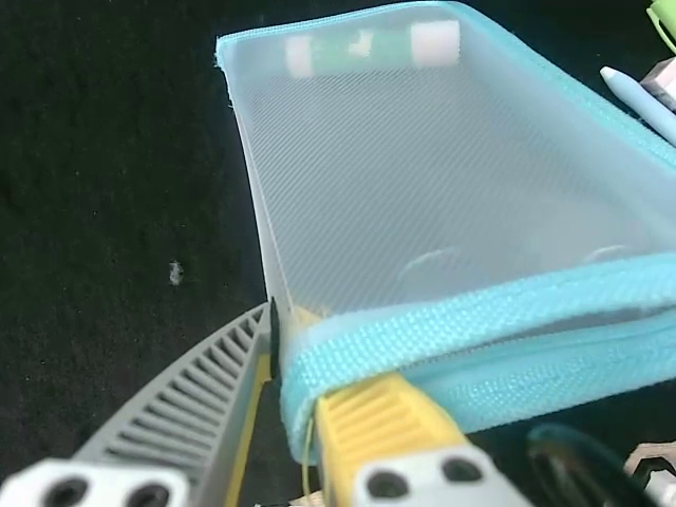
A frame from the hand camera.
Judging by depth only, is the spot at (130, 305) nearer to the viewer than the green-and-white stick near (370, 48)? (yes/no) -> no
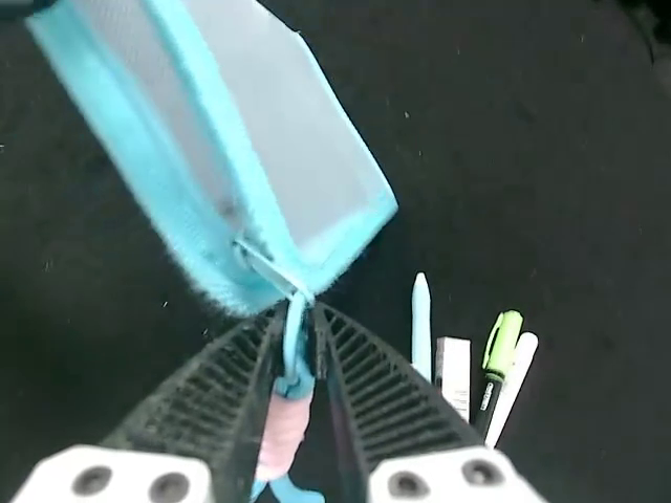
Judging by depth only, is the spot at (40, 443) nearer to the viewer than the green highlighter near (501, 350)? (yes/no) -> yes
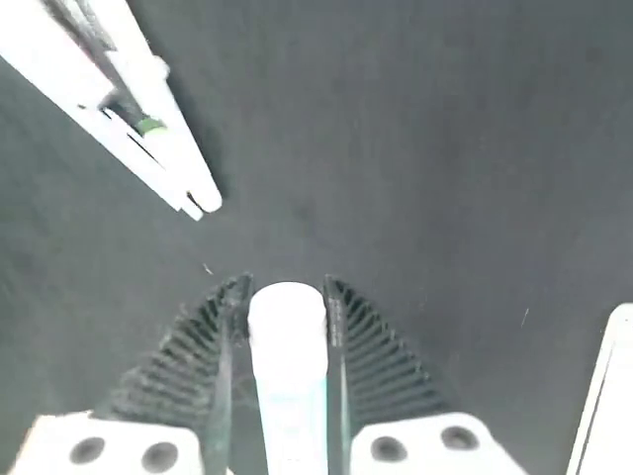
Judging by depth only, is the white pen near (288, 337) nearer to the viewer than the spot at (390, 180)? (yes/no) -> yes
